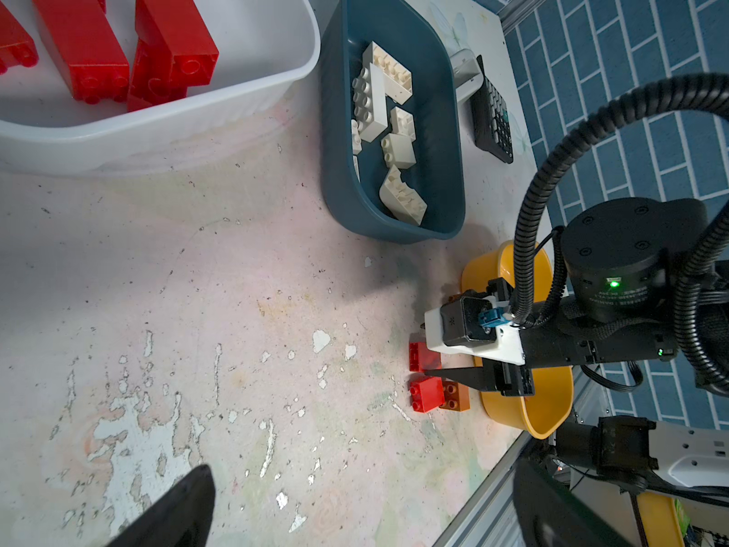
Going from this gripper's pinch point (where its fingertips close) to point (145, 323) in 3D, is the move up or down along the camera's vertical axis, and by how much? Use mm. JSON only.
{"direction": "up", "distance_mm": 25}

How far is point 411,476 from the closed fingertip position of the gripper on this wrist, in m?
0.286

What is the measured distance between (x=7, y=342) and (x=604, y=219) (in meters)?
0.359

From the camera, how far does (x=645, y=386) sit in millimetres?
678

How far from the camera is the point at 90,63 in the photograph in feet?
0.631

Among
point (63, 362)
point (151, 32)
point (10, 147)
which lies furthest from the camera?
point (151, 32)

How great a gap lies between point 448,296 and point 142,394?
0.347 meters

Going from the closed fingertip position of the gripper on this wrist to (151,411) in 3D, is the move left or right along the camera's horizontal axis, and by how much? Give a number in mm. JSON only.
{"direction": "left", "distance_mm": 143}

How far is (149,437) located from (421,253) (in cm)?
32.2

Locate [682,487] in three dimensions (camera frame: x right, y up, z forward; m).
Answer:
(0.387, -0.242, 0.355)

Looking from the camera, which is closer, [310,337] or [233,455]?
[233,455]

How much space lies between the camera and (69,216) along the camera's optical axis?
0.646ft

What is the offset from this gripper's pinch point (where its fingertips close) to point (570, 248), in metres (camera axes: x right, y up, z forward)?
(0.131, 0.072, 0.105)

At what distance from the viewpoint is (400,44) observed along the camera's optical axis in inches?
15.70

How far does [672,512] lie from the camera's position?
68.6 centimetres

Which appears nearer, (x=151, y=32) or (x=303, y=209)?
(x=151, y=32)

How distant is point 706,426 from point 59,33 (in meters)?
1.069

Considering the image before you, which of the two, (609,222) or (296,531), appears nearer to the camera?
(609,222)

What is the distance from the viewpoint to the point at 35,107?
0.197m

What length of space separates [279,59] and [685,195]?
75.7cm

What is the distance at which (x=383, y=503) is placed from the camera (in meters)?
0.298

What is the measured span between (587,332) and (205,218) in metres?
0.292

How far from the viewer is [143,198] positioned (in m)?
0.224

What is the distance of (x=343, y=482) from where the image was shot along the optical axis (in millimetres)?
276

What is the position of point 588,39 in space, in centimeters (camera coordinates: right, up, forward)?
(46.1, 44.7, 67.1)

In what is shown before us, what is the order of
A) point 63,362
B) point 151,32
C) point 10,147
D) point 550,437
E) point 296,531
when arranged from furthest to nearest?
point 550,437, point 296,531, point 151,32, point 63,362, point 10,147

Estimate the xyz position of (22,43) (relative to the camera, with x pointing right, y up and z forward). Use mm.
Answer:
(-197, 124, 187)
